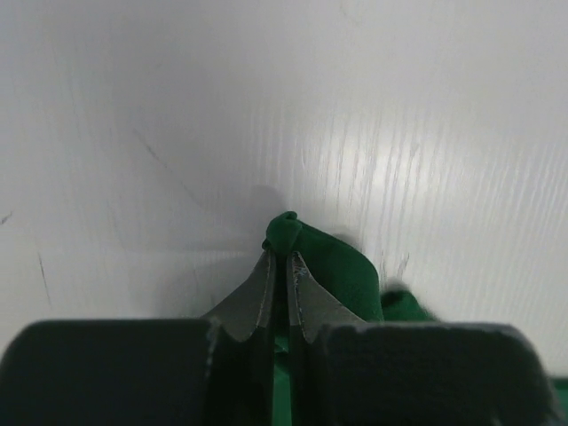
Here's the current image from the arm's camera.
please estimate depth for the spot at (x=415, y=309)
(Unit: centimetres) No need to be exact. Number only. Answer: 17
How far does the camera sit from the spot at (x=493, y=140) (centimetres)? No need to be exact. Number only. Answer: 15
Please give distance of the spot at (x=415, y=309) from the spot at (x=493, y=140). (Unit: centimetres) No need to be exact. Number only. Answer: 8
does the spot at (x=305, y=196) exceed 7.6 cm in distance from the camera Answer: yes
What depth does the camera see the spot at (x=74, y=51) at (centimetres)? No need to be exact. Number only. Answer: 13
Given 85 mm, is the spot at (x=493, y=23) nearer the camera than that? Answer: no
